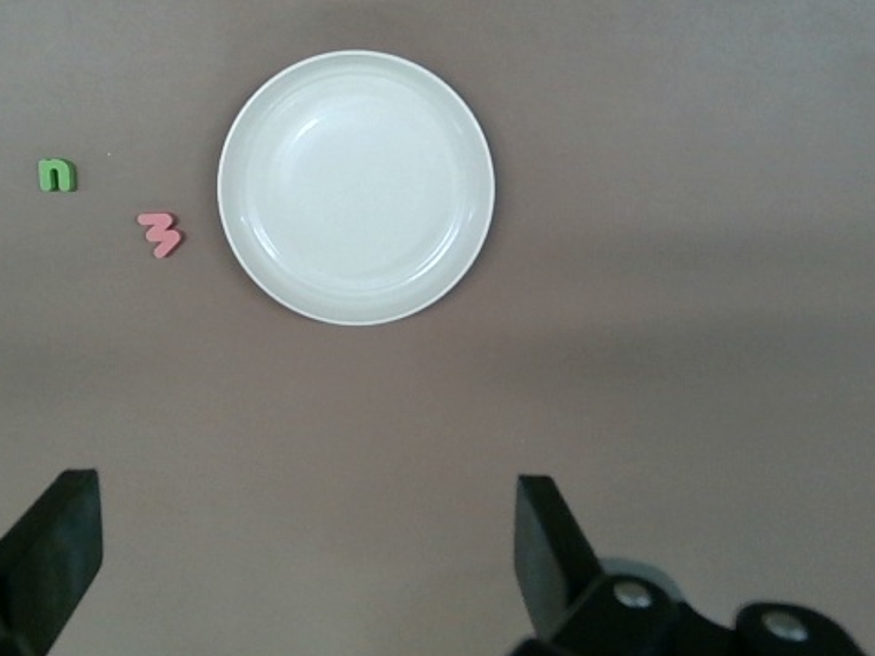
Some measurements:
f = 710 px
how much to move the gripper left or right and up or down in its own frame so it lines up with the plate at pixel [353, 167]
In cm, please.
The in-plane displacement from the gripper axis to the plate at pixel [353, 167] amounts to 0.9 cm right and 6.6 cm up.
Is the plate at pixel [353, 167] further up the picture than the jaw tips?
Yes.
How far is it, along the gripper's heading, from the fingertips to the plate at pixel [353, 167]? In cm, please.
The forward distance from the fingertips along the gripper's axis to the plate at pixel [353, 167] is 37.0 cm.
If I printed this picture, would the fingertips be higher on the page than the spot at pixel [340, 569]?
Yes.
